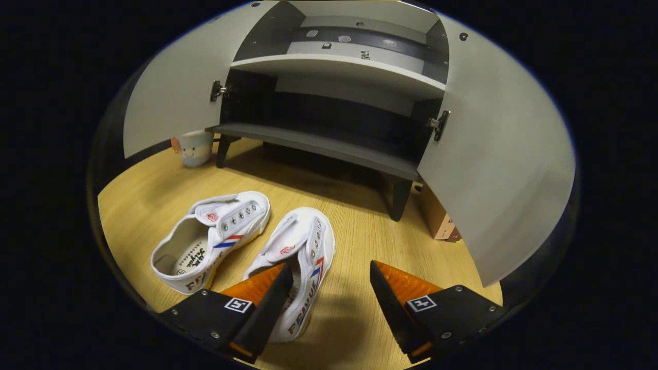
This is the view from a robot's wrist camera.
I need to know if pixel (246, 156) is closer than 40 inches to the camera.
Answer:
Yes
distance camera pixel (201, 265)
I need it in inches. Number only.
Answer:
4.6
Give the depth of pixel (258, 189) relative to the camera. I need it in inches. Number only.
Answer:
13.3
